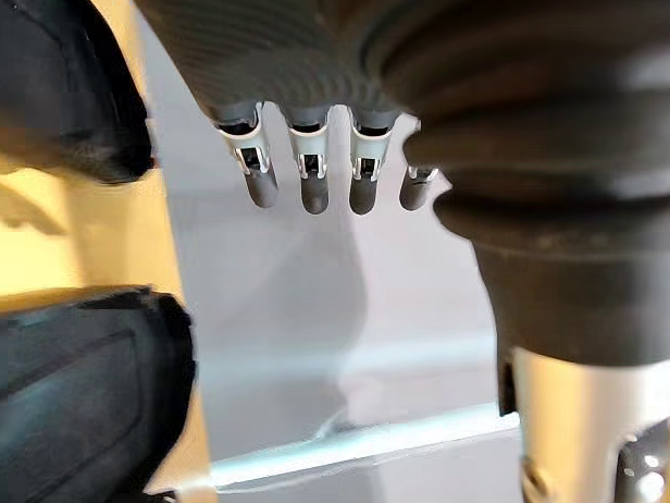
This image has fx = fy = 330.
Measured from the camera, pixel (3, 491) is 0.13 metres away.
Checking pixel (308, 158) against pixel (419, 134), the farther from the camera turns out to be pixel (308, 158).
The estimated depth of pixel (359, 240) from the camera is 0.70 metres.
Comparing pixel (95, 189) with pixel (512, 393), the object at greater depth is pixel (95, 189).
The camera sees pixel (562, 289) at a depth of 0.06 metres.
